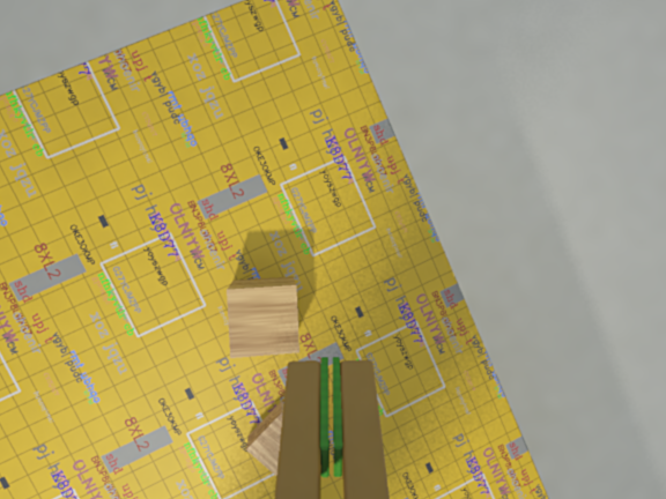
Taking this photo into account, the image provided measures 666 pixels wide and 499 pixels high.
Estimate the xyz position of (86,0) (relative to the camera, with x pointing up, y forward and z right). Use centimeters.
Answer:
(62.4, 105.7, -61.9)

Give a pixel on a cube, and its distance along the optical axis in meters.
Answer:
(263,317), 0.328 meters

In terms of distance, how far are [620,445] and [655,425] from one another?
5.10 inches

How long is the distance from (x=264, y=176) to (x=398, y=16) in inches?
39.76

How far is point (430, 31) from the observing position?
1182mm

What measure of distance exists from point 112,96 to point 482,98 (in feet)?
3.601

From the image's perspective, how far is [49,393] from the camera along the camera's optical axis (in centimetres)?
36.0

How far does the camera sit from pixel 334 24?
1.220 ft

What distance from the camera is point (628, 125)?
128.2 centimetres

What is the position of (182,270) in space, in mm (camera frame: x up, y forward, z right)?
(-18, 368, -130)

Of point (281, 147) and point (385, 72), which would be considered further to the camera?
point (385, 72)

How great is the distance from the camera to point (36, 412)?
0.359 meters

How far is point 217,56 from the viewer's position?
0.360m

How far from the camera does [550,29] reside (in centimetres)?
122.9

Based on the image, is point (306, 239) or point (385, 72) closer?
point (306, 239)

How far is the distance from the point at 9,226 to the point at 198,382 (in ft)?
0.657

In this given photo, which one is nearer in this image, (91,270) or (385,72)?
(91,270)

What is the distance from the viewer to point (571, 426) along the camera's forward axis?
131.9 cm
